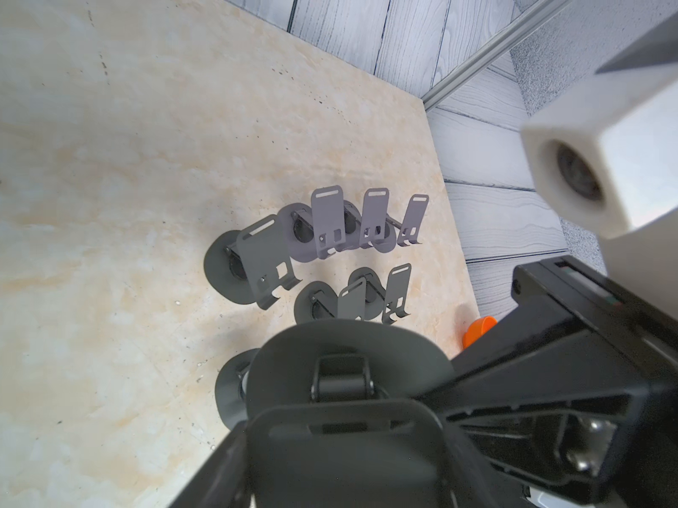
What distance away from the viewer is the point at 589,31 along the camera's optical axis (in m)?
0.585

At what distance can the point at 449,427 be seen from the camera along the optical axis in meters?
0.080

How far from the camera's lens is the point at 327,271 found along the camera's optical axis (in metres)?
0.429

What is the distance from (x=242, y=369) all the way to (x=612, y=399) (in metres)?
0.306

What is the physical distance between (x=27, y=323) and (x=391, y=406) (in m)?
0.296

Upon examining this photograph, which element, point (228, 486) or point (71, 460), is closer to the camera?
point (228, 486)

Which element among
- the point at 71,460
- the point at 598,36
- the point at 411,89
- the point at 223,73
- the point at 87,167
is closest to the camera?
the point at 71,460

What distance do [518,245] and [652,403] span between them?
697mm

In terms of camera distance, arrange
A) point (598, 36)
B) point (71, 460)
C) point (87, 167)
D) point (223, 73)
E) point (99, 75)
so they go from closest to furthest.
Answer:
point (71, 460), point (87, 167), point (99, 75), point (223, 73), point (598, 36)

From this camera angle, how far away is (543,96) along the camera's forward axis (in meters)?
0.647

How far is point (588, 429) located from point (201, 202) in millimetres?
357

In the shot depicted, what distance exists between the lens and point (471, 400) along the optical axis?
3.77 inches

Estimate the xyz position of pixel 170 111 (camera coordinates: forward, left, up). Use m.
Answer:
(0.335, 0.194, 0.152)

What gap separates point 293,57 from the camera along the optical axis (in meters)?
0.495

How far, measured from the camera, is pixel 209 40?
39.4 centimetres

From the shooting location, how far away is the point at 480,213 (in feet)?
2.414

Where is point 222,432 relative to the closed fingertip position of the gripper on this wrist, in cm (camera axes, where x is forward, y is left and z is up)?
(19.3, 12.1, -11.9)

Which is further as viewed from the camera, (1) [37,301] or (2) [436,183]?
(2) [436,183]

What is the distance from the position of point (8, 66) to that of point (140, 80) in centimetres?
10.0

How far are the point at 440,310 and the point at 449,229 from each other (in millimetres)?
219

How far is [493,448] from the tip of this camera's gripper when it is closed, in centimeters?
6.7

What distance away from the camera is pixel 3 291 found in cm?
21.5

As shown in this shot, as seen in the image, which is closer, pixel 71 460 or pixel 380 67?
pixel 71 460

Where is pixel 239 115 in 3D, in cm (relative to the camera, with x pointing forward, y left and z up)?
(39.5, 13.6, 17.5)

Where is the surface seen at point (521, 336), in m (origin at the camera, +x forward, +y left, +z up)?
(0.104, -0.067, -0.028)

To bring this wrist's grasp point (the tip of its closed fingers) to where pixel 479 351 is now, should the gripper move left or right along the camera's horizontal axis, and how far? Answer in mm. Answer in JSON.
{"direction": "right", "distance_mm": 54}

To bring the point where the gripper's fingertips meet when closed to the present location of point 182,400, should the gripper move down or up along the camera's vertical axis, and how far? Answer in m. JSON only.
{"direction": "down", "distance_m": 0.080}
